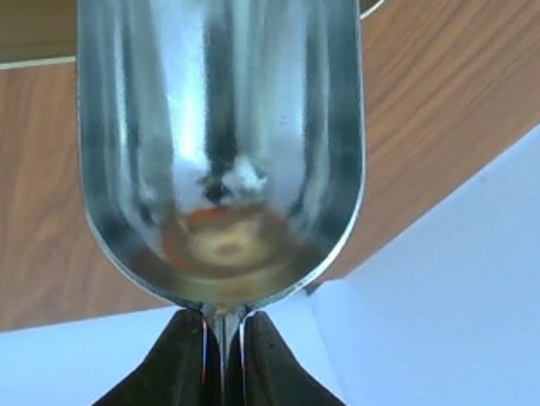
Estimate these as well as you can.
Please report the distance between the lens and the spot at (x=113, y=311). I need it in millimetres.
Answer: About 567 millimeters.
From the viewpoint of this shot, is the spot at (x=397, y=374) under 1000 millimeters away? Reply YES or NO.
Answer: YES.
In terms of distance to the camera, which is greater: the spot at (x=432, y=50) or the spot at (x=271, y=401)?
Answer: The spot at (x=432, y=50) is the more distant one.
The spot at (x=271, y=113) further away than the spot at (x=42, y=299)? Reply YES or NO.
Answer: NO.
Distance of the spot at (x=509, y=31) relative to the spot at (x=397, y=374)? I need it in millimetres.
Answer: Roughly 376 millimeters.
From this vantage point, how far off is the spot at (x=509, y=31)? I need it in millimetres.
Answer: About 369 millimeters from the camera.
